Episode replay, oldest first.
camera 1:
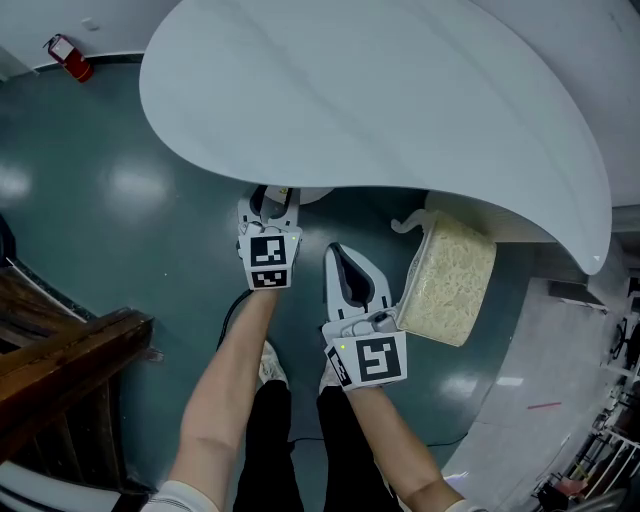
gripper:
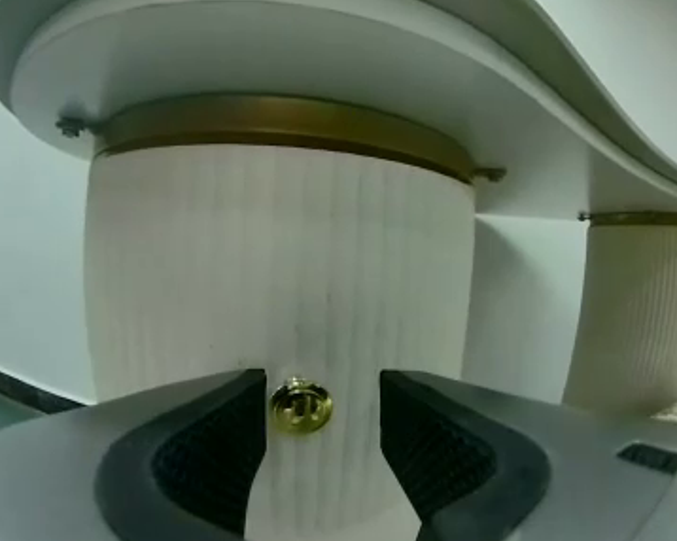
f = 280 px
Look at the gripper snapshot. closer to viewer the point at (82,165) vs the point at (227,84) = The point at (227,84)
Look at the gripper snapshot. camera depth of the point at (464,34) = 0.083 m
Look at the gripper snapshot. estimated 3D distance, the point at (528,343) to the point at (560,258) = 0.271 m
